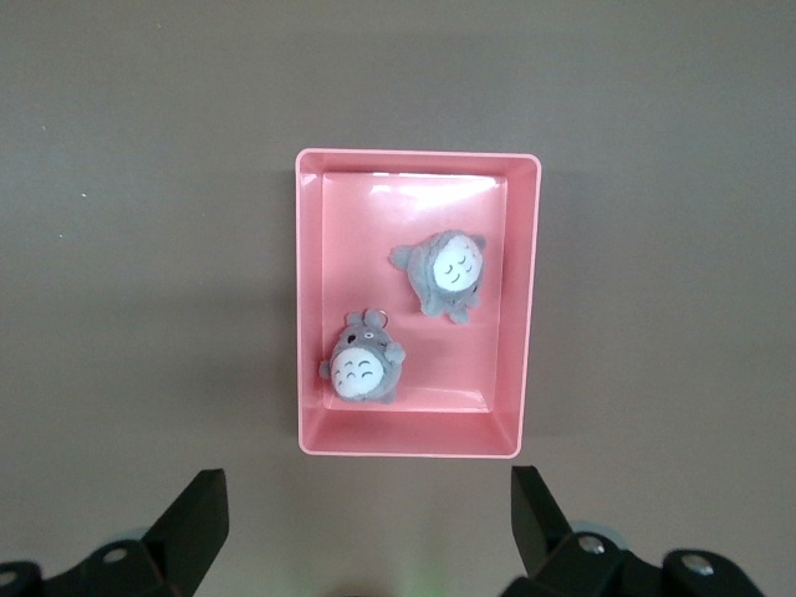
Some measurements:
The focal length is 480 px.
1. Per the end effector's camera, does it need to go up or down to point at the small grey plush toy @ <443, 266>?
Up
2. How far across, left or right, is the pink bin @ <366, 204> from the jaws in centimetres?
Left by 2.6 centimetres
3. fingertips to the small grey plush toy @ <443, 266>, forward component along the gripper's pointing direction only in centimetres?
35.6 centimetres
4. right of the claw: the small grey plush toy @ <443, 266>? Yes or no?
Yes
